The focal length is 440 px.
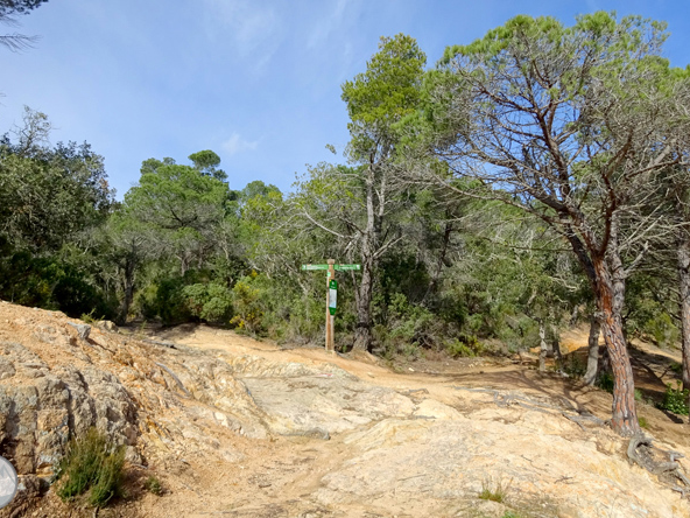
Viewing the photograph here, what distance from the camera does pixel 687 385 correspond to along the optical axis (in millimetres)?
11717

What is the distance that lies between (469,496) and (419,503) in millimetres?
509

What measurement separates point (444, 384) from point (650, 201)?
20.9ft

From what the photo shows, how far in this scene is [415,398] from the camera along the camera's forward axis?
8.40 meters

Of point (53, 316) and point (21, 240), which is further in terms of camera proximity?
point (21, 240)

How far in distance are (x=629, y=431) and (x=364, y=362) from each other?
770cm

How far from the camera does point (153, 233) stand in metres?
21.5

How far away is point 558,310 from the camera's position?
1491cm

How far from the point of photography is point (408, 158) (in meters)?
9.45

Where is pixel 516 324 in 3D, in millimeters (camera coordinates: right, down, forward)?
(7131, 2732, 18414)

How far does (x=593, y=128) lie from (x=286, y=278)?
40.7 feet

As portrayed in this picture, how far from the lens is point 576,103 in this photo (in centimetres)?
725

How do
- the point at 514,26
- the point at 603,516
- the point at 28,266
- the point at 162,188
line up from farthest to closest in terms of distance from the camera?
the point at 162,188, the point at 28,266, the point at 514,26, the point at 603,516

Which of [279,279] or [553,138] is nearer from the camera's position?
[553,138]

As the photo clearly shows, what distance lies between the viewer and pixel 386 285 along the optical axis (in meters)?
18.3

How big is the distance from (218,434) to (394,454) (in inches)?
88.3

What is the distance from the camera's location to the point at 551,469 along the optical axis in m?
4.98

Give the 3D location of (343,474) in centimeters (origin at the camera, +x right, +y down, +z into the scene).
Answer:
(-2, 238, 487)

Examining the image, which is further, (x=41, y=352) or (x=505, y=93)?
(x=505, y=93)

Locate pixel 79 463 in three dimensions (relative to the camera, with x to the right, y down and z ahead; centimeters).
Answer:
(-213, 165, 351)

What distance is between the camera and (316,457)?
18.3 feet

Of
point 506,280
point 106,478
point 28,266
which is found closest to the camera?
point 106,478

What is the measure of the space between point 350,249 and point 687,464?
10979mm
